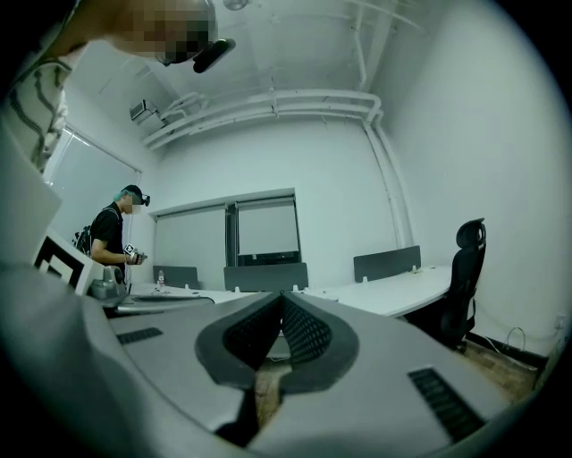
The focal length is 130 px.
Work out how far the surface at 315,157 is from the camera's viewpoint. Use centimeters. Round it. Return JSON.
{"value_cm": 147}
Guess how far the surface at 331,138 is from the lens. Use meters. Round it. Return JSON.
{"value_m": 1.52}
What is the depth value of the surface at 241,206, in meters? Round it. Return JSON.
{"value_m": 1.60}
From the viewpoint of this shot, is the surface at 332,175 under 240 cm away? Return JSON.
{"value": true}
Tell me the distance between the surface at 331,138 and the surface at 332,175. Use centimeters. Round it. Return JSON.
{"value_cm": 58}
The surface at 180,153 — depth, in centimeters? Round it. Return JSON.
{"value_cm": 169}
